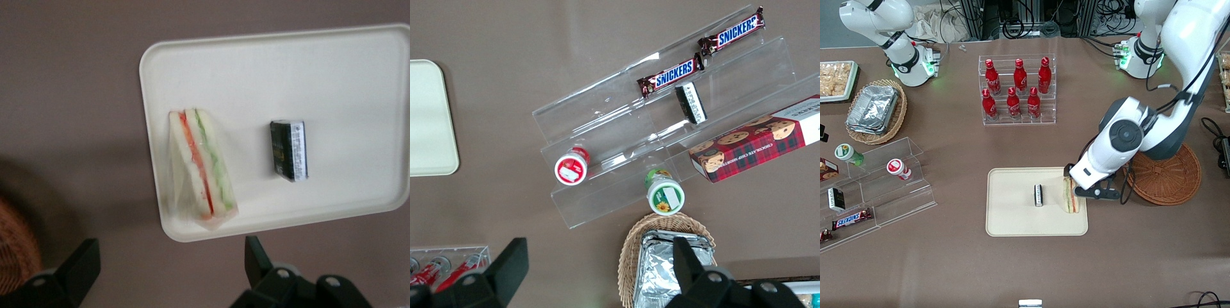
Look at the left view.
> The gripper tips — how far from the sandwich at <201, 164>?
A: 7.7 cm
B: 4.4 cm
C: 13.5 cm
C
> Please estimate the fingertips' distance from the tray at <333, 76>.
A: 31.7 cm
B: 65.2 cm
A
